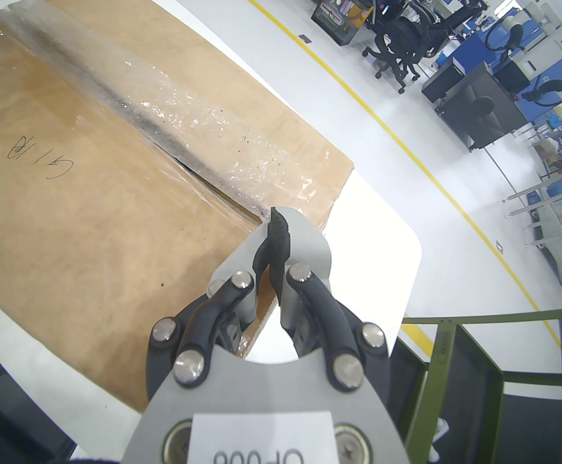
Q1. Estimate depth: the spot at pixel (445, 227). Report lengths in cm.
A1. About 167.9 cm.

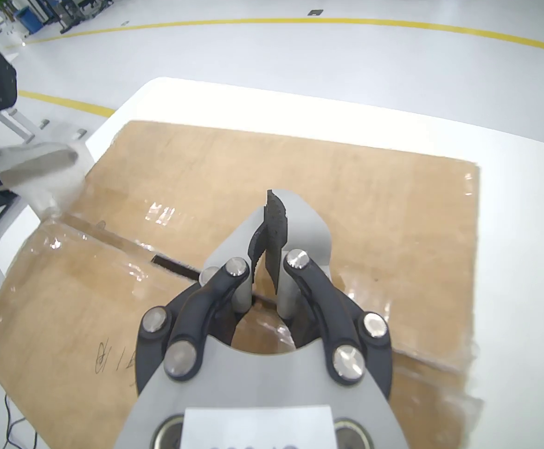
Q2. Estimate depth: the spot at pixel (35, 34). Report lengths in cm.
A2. About 365.0 cm.

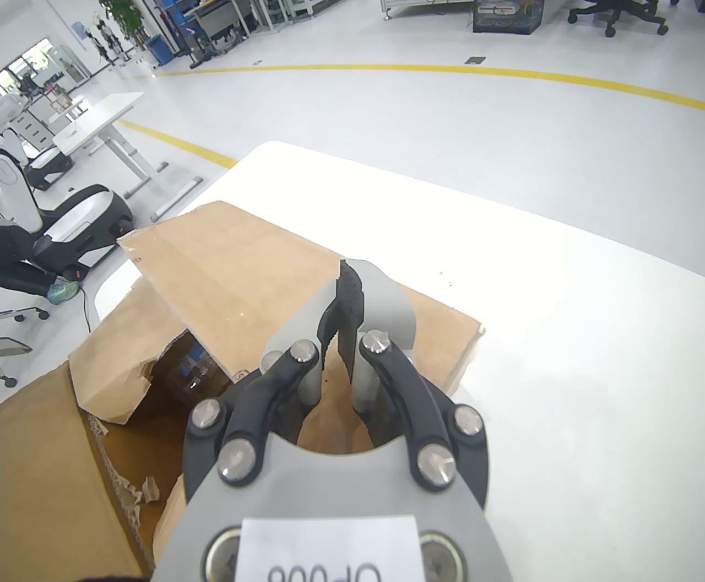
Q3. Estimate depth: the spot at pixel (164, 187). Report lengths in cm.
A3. About 186.9 cm.

